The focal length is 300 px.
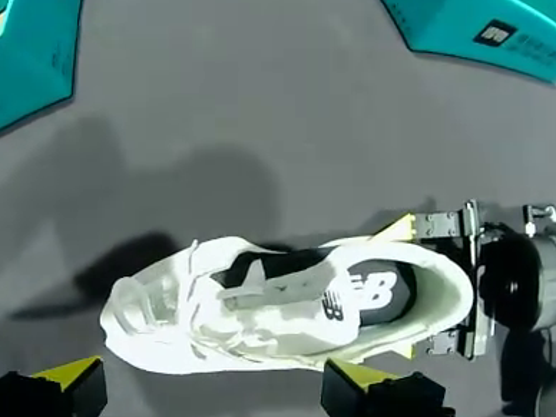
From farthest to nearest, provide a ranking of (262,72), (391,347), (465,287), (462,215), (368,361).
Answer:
(262,72), (368,361), (462,215), (391,347), (465,287)

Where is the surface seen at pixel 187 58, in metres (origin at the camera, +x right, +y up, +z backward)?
(-0.092, 0.170, -0.296)

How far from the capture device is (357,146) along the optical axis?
296mm

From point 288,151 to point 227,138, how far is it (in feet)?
0.197

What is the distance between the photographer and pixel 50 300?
25.1 cm

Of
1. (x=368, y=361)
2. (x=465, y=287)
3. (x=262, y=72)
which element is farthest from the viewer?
(x=262, y=72)

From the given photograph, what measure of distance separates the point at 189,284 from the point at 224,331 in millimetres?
41

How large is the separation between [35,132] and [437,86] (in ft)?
1.601

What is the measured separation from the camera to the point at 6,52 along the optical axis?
0.538 ft

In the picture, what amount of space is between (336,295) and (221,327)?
0.080 metres

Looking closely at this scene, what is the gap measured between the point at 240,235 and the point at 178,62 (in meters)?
0.202

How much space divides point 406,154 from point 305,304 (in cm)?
20.3

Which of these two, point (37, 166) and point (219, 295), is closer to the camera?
point (219, 295)

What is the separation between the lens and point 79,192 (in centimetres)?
26.9

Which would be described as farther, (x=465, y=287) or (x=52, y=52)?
(x=52, y=52)

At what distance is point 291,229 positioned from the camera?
28.0cm

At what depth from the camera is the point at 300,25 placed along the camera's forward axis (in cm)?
31.1

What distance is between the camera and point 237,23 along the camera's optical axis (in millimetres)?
306

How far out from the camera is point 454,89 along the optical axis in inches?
12.53

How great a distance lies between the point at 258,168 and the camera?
0.936ft

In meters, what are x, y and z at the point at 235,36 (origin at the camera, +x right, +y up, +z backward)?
(-0.039, 0.197, -0.303)

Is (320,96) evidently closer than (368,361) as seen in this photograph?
No

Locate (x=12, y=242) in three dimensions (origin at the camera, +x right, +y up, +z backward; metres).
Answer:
(-0.309, -0.028, -0.254)
